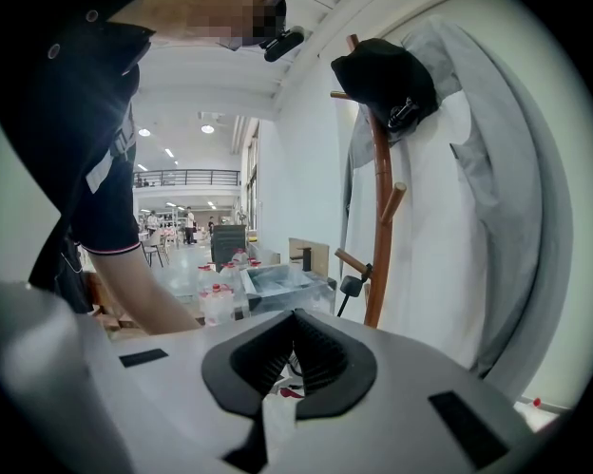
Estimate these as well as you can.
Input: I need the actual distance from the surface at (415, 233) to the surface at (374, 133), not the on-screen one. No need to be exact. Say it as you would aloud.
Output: Twenty-one centimetres.
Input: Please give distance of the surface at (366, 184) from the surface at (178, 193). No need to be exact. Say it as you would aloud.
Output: Seven hundred three centimetres.
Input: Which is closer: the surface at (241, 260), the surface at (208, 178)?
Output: The surface at (241, 260).
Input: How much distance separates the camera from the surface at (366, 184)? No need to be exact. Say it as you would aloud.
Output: Thirty-seven centimetres.
